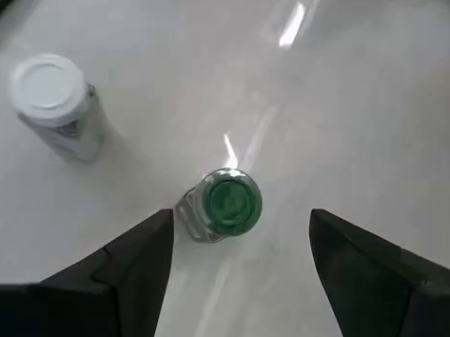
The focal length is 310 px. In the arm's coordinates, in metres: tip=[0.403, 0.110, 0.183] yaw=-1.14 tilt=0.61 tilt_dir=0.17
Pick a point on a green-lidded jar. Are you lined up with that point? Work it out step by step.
Green-lidded jar: at (218, 208)
Going straight down, the gripper lands at: (192, 238)
Error right in the image ≈ 0.004 m
Error up in the image ≈ 0.016 m
Image right, in the arm's axes = (cos(yaw), sin(yaw)) = (cos(-1.14), sin(-1.14)) = (0.418, -0.909)
Image up, in the arm's axes = (-sin(yaw), cos(yaw)) = (0.909, 0.418)
Move = error right × image right + error up × image up = 0.004 × (0.418, -0.909) + 0.016 × (0.909, 0.418) = (0.016, 0.003) m
Target = tip + move = (0.403, 0.110) + (0.016, 0.003) = (0.419, 0.113) m
Distance to move = √(0.016² + 0.003²) = 0.016 m
Lined up (within 0.02 m)? 0.016 < 0.02, so yes
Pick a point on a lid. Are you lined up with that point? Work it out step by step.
Lid: at (47, 77)
Going straight down, the gripper lands at: (192, 238)
Error right in the image ≈ -0.103 m
Error up in the image ≈ 0.092 m
Image right, in the arm's axes = (cos(yaw), sin(yaw)) = (cos(-1.14), sin(-1.14)) = (0.418, -0.909)
Image up, in the arm's axes = (-sin(yaw), cos(yaw)) = (0.909, 0.418)
Move = error right × image right + error up × image up = -0.103 × (0.418, -0.909) + 0.092 × (0.909, 0.418) = (0.041, 0.132) m
Target = tip + move = (0.403, 0.110) + (0.041, 0.132) = (0.444, 0.242) m
Distance to move = √(0.041² + 0.132²) = 0.138 m
Lined up (within 0.02 m)? 0.138 ≥ 0.02, so no
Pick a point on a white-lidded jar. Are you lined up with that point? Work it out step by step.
White-lidded jar: at (53, 96)
Going straight down, the gripper lands at: (192, 238)
Error right in the image ≈ -0.098 m
Error up in the image ≈ 0.081 m
Image right, in the arm's axes = (cos(yaw), sin(yaw)) = (cos(-1.14), sin(-1.14)) = (0.418, -0.909)
Image up, in the arm's axes = (-sin(yaw), cos(yaw)) = (0.909, 0.418)
Move = error right × image right + error up × image up = -0.098 × (0.418, -0.909) + 0.081 × (0.909, 0.418) = (0.033, 0.123) m
Target = tip + move = (0.403, 0.110) + (0.033, 0.123) = (0.436, 0.233) m
Distance to move = √(0.033² + 0.123²) = 0.127 m
Lined up (within 0.02 m)? 0.127 ≥ 0.02, so no
